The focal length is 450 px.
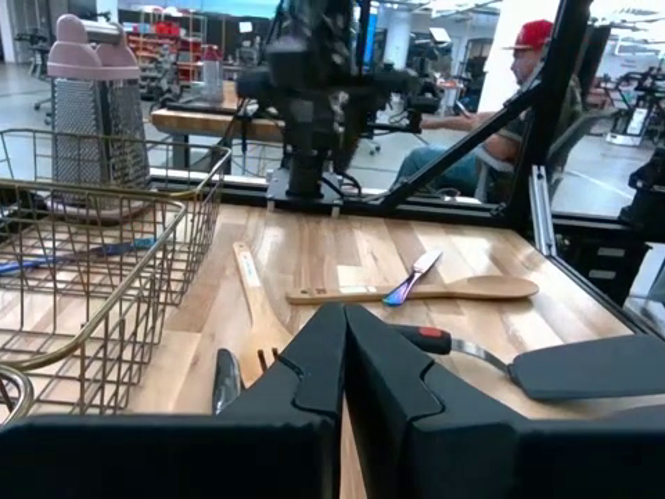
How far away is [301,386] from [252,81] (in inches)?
18.02

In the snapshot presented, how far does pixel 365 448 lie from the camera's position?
0.084m

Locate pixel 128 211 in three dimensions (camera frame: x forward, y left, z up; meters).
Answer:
(0.653, 0.307, 0.057)

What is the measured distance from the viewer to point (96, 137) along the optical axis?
22.49 inches

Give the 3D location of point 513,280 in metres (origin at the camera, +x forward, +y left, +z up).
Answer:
(0.595, -0.233, -0.041)

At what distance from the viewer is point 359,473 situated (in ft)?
0.914

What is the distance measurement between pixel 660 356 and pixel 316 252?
0.390 m

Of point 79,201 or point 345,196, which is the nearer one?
point 79,201

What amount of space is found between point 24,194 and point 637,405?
74.1 cm

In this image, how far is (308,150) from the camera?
71.3cm

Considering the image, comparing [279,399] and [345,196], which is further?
[345,196]

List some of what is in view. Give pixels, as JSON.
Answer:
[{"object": "red cap", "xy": [528, 33]}]

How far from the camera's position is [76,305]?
0.430m

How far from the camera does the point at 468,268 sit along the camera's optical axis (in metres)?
0.642

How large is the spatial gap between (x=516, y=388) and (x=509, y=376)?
1.8cm

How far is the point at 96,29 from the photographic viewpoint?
569 millimetres

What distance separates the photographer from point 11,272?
0.463 m

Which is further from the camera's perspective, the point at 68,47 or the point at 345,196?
the point at 345,196
